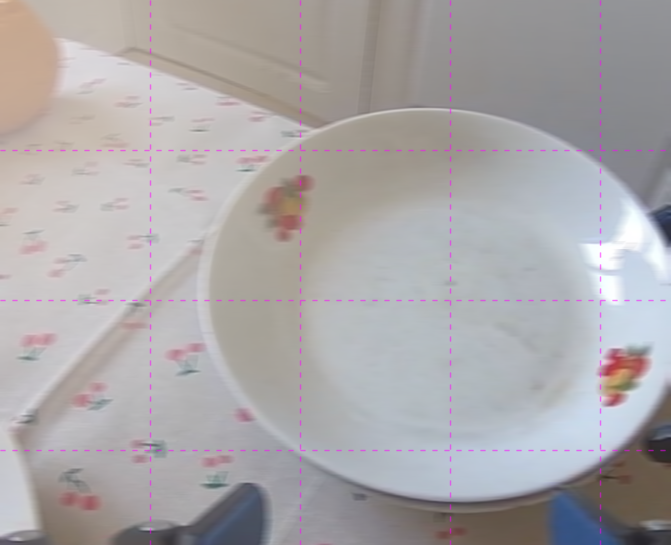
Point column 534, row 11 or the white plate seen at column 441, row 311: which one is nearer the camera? The white plate seen at column 441, row 311, I think.
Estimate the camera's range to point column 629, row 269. Somewhere near 8.6 inches.
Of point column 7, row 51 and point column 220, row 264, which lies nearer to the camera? It looks like point column 220, row 264 is nearer.
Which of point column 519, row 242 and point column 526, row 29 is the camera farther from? Point column 526, row 29 is more distant.
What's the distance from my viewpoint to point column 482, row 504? It's 6.0 inches away.
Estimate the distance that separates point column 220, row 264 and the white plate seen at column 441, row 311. ~3.5 inches
